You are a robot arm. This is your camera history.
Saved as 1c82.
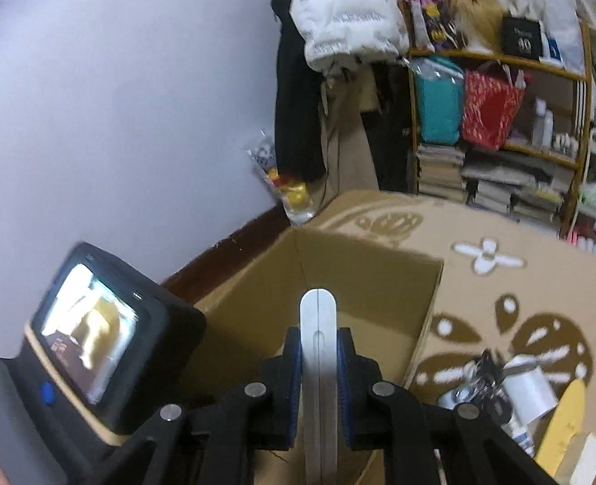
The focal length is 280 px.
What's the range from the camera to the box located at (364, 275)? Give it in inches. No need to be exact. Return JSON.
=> {"estimate_in": 10}
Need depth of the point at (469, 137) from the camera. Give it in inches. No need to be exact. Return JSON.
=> {"estimate_in": 31}
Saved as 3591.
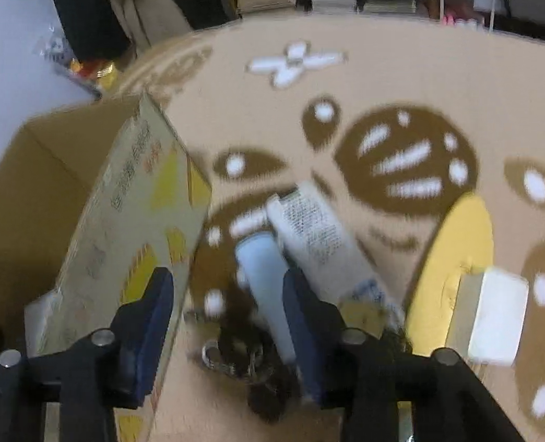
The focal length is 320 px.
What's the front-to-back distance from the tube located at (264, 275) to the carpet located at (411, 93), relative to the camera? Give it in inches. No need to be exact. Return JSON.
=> {"estimate_in": 3}
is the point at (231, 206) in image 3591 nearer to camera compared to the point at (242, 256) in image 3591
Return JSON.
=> {"estimate": false}
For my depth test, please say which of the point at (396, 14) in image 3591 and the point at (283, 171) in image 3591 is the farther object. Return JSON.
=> {"estimate": "point at (396, 14) in image 3591"}
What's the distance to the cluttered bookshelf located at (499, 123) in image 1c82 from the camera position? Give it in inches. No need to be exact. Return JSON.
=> {"estimate_in": 27}
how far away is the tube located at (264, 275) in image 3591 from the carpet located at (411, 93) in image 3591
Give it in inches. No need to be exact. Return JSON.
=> {"estimate_in": 9}
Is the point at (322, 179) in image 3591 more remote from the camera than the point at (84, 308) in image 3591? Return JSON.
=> {"estimate": true}
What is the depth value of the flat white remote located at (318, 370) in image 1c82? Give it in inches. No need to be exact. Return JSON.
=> {"estimate_in": 4}
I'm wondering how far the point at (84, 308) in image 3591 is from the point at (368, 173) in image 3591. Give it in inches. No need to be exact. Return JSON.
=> {"estimate_in": 8}
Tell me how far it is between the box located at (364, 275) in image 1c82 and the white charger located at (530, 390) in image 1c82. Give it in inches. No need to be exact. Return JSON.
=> {"estimate_in": 7}
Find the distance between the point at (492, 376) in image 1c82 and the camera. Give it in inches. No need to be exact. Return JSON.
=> {"estimate_in": 7}
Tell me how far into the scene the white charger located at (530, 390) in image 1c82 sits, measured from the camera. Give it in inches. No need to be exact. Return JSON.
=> {"estimate_in": 6}
